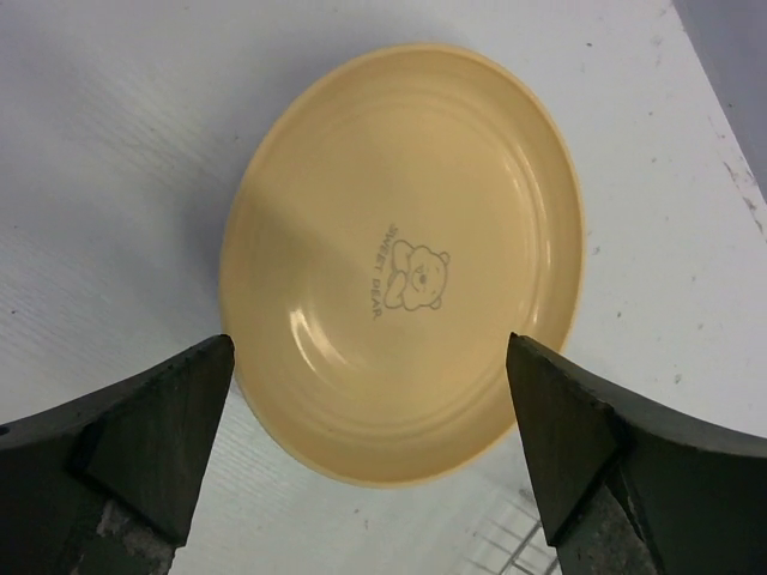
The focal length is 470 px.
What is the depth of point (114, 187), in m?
0.191
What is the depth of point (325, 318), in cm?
21.0
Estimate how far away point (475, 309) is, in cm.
25.0
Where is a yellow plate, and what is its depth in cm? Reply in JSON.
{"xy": [405, 224], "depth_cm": 22.1}
